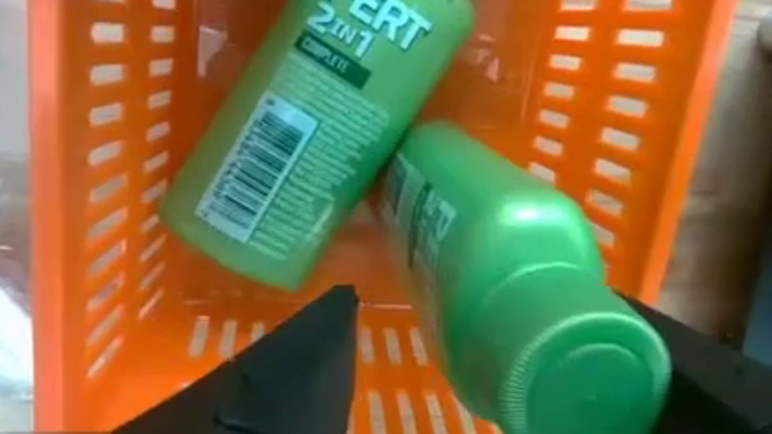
* **the orange basket at pixel (76, 146) side relative to gripper (left/right):** left
* **wrist cam up-down from the gripper axis to the orange basket at pixel (76, 146):** up 3 cm
